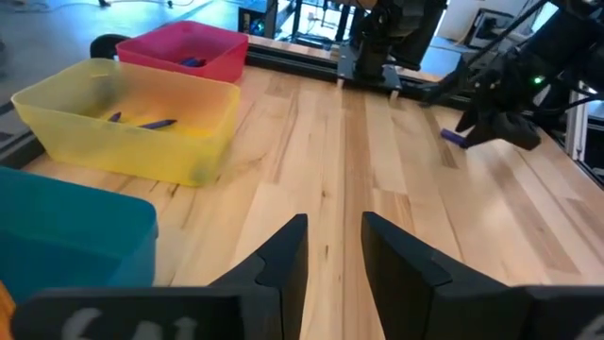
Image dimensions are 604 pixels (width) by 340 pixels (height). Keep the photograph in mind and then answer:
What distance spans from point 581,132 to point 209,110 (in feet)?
2.044

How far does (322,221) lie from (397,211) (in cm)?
9.4

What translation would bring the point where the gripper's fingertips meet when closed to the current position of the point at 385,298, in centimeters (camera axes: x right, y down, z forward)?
(1.2, 1.5, -2.7)

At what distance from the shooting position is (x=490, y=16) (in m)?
3.781

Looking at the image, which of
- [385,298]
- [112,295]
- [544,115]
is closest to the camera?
[112,295]

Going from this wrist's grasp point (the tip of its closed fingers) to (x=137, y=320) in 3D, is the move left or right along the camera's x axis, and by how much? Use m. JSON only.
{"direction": "left", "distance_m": 0.030}

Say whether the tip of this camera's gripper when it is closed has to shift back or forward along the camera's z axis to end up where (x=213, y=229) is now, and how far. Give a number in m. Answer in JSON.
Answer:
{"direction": "forward", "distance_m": 0.173}

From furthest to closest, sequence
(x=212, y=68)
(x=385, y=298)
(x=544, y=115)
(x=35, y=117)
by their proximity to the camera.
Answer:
1. (x=544, y=115)
2. (x=212, y=68)
3. (x=35, y=117)
4. (x=385, y=298)

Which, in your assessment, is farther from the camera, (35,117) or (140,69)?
(140,69)

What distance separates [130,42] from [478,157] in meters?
0.537

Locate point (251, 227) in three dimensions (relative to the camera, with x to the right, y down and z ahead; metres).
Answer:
(-0.051, 0.052, 0.293)

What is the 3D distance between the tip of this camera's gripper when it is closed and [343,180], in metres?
0.264

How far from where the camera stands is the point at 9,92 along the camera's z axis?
168.7cm

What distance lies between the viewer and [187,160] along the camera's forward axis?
0.964 feet

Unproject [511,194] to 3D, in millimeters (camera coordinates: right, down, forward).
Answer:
(280, 29, 411)

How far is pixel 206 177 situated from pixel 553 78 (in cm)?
43.5

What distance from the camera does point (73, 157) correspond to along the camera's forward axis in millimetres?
306

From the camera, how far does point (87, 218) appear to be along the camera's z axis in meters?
0.225

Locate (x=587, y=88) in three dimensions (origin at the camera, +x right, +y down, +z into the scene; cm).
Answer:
(34.9, -10.4, 37.4)

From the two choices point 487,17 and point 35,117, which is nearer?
point 35,117

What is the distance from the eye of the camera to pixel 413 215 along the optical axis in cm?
34.4

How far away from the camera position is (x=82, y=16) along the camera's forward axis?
2.744m

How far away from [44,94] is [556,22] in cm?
56.9

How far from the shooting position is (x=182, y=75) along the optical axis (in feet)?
1.181

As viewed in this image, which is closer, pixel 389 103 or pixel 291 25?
pixel 389 103

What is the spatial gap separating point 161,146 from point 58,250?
0.115 meters

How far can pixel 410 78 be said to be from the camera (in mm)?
629
